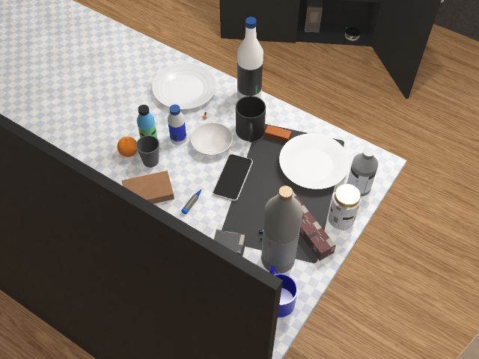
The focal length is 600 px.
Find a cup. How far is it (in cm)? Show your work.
Pixel: (148, 150)
Opposite edges: (147, 135), (147, 166)
Span in the image = 166 - 135 = 31 px
Actual span ≈ 8.8 cm
Distance from the camera = focal length × actual span / span in the image = 600 × 8.8 / 31 = 170.3 cm
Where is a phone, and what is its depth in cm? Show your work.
Pixel: (233, 177)
Opposite edges: (221, 172), (244, 182)
Span in the image = √((244 - 221)² + (182 - 172)²) = 25 px
Actual span ≈ 7.2 cm
Distance from the camera = focal length × actual span / span in the image = 600 × 7.2 / 25 = 172.8 cm
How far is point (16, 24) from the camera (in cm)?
210.7
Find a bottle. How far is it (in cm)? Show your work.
Pixel: (146, 122)
Opposite edges: (143, 104), (148, 135)
Span in the image = √((148 - 143)² + (135 - 104)²) = 31 px
Actual span ≈ 9.2 cm
Distance from the camera = focal length × actual span / span in the image = 600 × 9.2 / 31 = 178.1 cm
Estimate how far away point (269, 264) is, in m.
1.529
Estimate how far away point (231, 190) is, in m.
1.692
